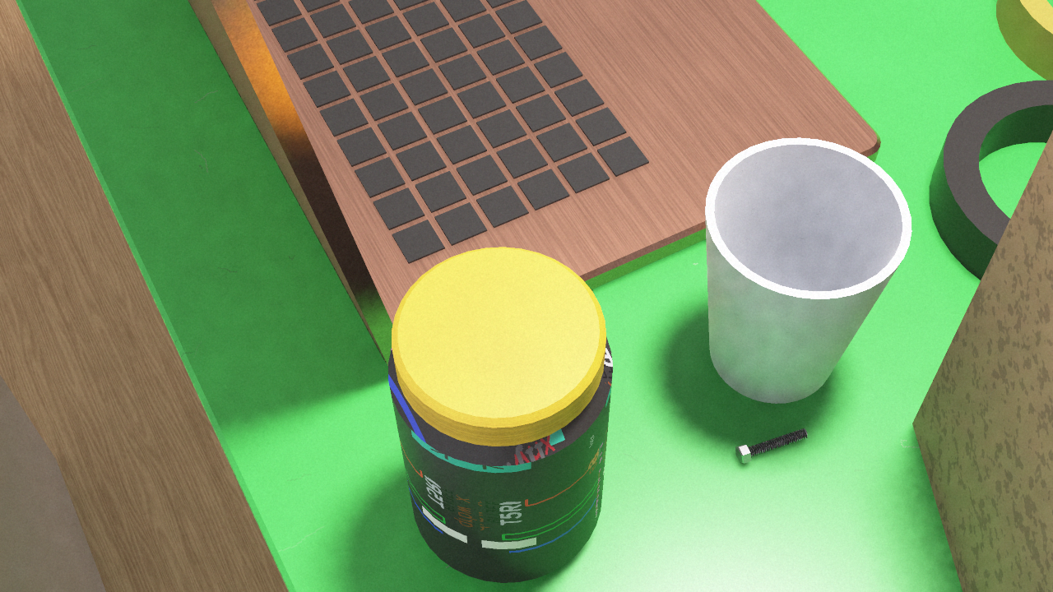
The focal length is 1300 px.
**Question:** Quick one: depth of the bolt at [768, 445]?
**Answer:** 480mm, roughly.

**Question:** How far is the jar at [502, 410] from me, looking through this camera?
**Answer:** It's about 364mm away.

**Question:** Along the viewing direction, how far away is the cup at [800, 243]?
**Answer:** It's about 491mm away.

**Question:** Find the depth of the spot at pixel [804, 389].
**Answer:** It's about 486mm away.

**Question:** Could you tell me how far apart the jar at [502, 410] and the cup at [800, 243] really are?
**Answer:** Around 176mm.

